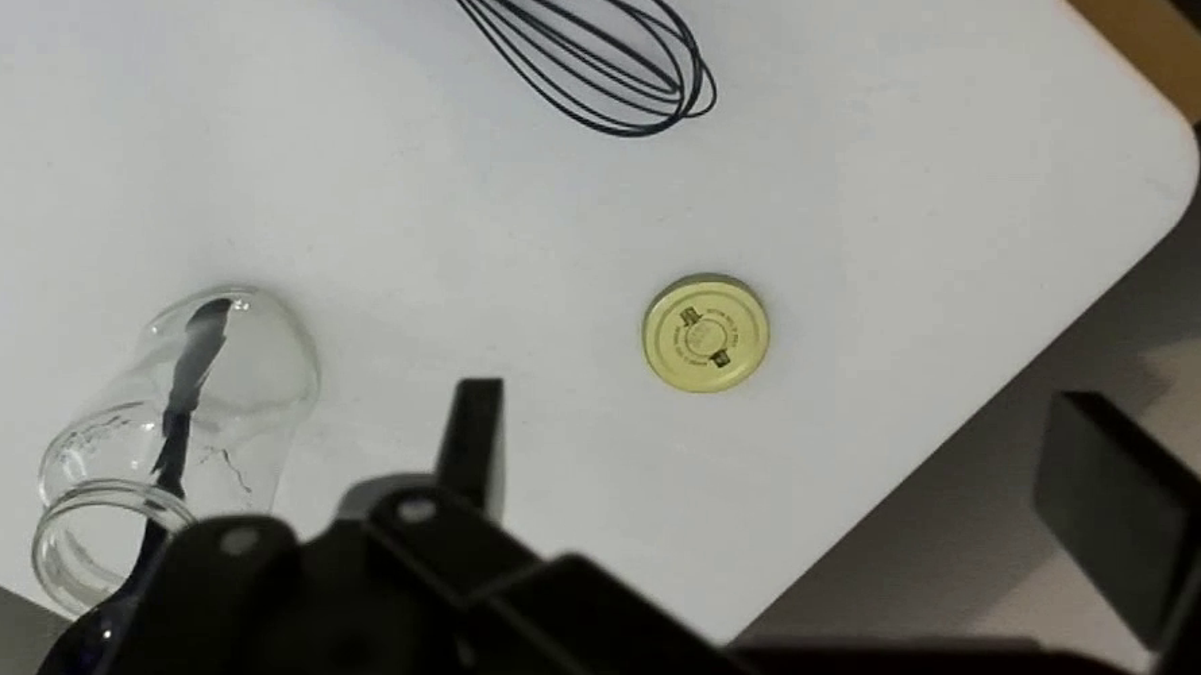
Input: How far should the jaws open to grab the yellow-green lid?
A) 3.2 cm
B) 6.5 cm
Output: B
Input: Tell me the distance from the viewpoint to the yellow-green lid.
A) 52.0 cm
B) 24.5 cm
C) 5.5 cm
D) 11.6 cm
Output: A
Input: What is the distance between the yellow-green lid located at (709, 334) and the whisk located at (594, 41), measured point to point?
A) 16.2 cm
B) 28.5 cm
Output: A
